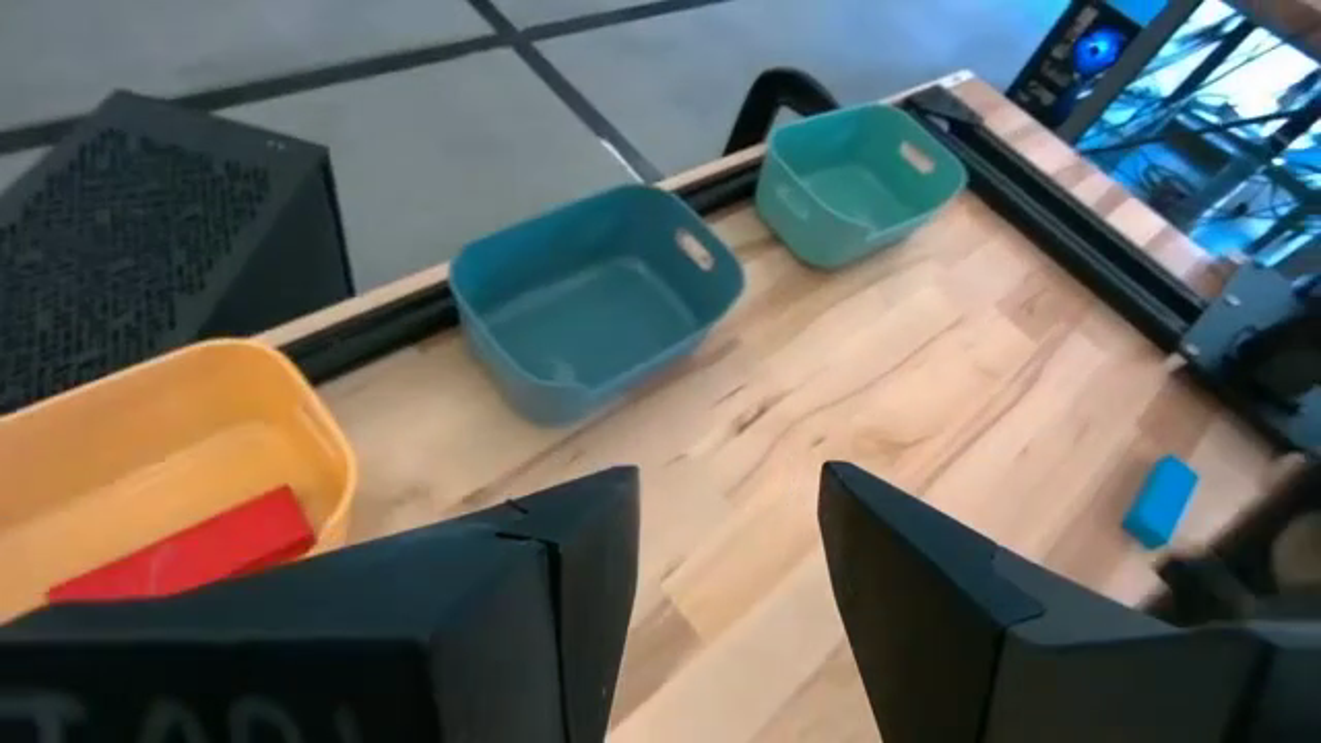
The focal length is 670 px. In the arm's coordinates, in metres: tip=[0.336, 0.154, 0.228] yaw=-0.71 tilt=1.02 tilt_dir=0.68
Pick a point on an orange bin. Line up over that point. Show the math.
Orange bin: at (230, 403)
Going straight down, the gripper lands at: (542, 736)
Gap right in the image ≈ -0.163 m
Gap up in the image ≈ 0.127 m
Image right, in the arm's axes = (cos(yaw), sin(yaw)) = (cos(-0.71), sin(-0.71)) = (0.758, -0.652)
Image up, in the arm's axes = (-sin(yaw), cos(yaw)) = (0.652, 0.758)
Move = gap right × image right + gap up × image up = -0.163 × (0.758, -0.652) + 0.127 × (0.652, 0.758) = (-0.041, 0.203) m
New position = tip + move = (0.336, 0.154) + (-0.041, 0.203) = (0.295, 0.357) m
Length of the move = √((-0.041)² + 0.203²) = 0.207 m
Lined up before moving (within 0.02 m)? 0.207 ≥ 0.02, so no
